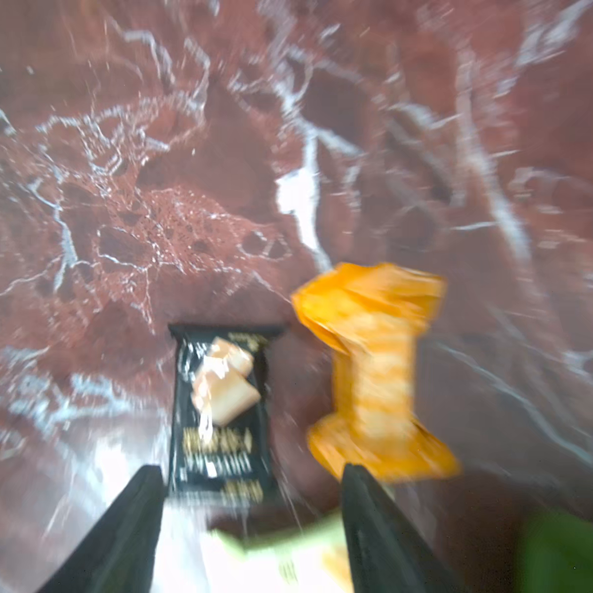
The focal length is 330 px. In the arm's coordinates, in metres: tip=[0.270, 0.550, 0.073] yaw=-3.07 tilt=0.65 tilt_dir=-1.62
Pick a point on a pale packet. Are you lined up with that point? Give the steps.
Pale packet: pixel (277, 551)
Going straight down, the gripper lands at: (242, 440)
Offset right in the picture ≈ 0.015 m
Offset up in the picture ≈ -0.040 m
Picture right, in the arm's axes = (cos(yaw), sin(yaw)) = (cos(-3.07), sin(-3.07)) = (-0.997, -0.072)
Picture up, in the arm's axes = (-sin(yaw), cos(yaw)) = (0.072, -0.997)
Move = offset right · picture right + offset up · picture up = 0.015 · (-0.997, -0.072) + (-0.040) · (0.072, -0.997) = (-0.018, 0.039) m
New position = tip + move = (0.270, 0.550) + (-0.018, 0.039) = (0.252, 0.589) m
Length of the move = √((-0.018)² + 0.039²) = 0.043 m
Lined up (within 0.02 m)? 0.043 ≥ 0.02, so no
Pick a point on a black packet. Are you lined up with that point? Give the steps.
Black packet: pixel (222, 404)
Going straight down, the gripper lands at: (242, 440)
Offset right in the picture ≈ -0.009 m
Offset up in the picture ≈ 0.014 m
Picture right, in the arm's axes = (cos(yaw), sin(yaw)) = (cos(-3.07), sin(-3.07)) = (-0.997, -0.072)
Picture up, in the arm's axes = (-sin(yaw), cos(yaw)) = (0.072, -0.997)
Move = offset right · picture right + offset up · picture up = -0.009 · (-0.997, -0.072) + 0.014 · (0.072, -0.997) = (0.010, -0.013) m
New position = tip + move = (0.270, 0.550) + (0.010, -0.013) = (0.280, 0.537) m
Length of the move = √(0.010² + (-0.013)²) = 0.016 m
Lined up (within 0.02 m)? 0.016 < 0.02, so yes
